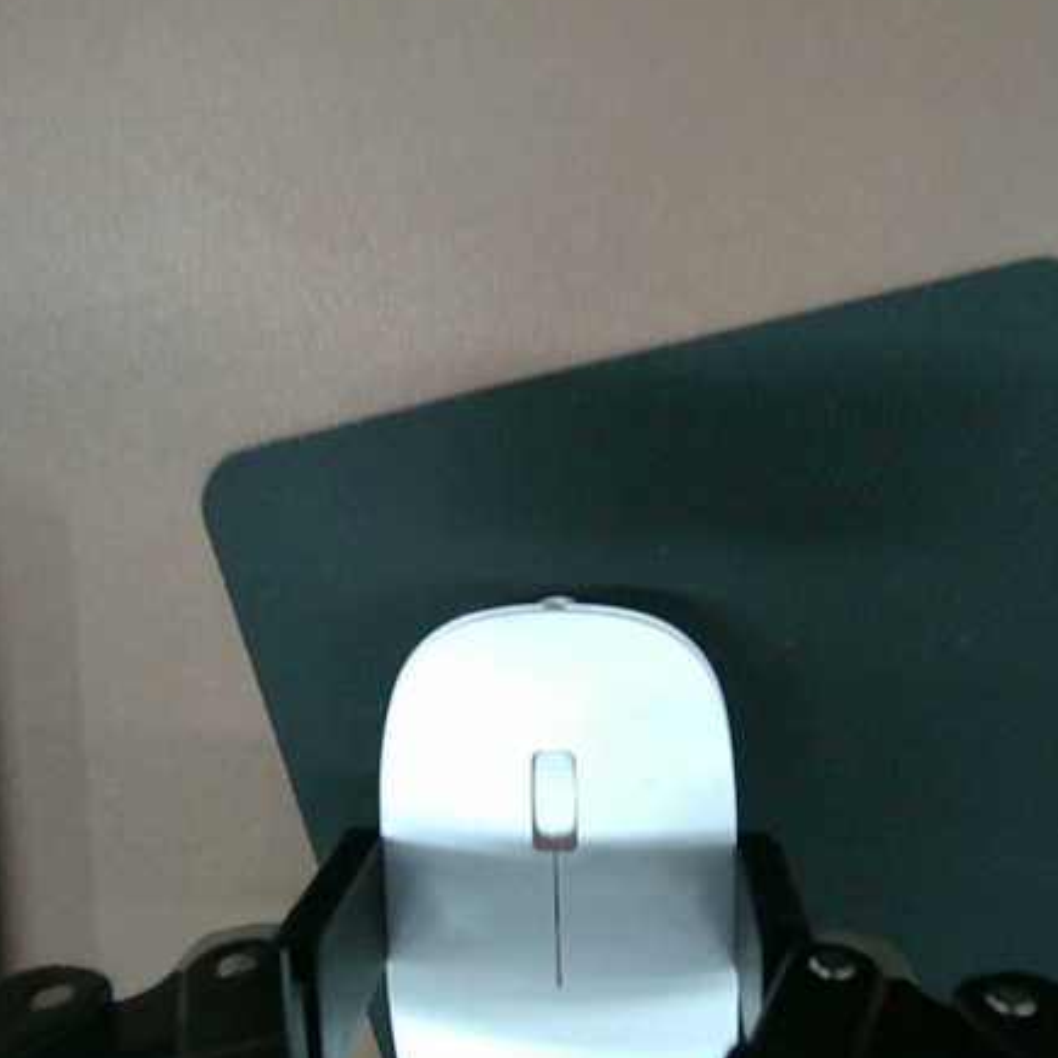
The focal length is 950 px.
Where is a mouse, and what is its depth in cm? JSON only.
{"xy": [558, 752], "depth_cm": 14.3}
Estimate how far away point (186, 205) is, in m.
0.160
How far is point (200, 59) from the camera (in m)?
0.156
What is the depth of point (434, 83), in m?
0.157
